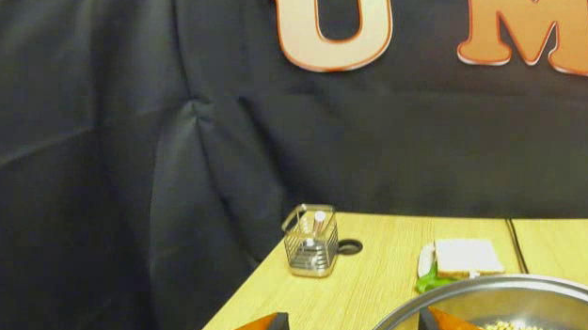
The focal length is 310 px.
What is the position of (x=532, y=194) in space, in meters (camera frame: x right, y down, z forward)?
(0.542, 0.071, 0.530)

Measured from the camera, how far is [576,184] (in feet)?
1.501

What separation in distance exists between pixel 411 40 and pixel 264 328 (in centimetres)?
64.0

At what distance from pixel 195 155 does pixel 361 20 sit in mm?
560

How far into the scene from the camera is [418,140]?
0.630m

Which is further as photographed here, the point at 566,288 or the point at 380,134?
the point at 380,134

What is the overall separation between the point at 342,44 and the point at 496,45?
34.0 cm

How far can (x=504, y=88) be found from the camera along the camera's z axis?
0.499 m

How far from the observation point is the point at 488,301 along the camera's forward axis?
0.770 ft

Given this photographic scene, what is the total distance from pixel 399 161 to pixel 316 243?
1.030 feet

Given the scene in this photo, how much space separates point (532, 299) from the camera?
21.1 cm

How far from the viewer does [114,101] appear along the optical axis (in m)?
0.539

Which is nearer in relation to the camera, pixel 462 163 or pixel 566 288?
pixel 566 288

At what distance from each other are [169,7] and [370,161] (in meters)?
0.737

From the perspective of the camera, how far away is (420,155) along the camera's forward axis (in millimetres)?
642

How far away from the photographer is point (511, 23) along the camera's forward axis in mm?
433

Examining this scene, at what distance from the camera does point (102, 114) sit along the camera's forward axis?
1.671 ft

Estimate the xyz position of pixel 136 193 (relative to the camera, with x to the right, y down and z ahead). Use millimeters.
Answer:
(-346, 64, 591)

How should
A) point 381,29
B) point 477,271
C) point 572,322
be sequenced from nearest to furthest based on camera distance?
point 572,322
point 477,271
point 381,29

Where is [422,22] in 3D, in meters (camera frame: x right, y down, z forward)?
(0.257, -0.352, 0.530)

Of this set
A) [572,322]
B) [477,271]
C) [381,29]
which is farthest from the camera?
[381,29]

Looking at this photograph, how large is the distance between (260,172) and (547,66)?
2.567 feet
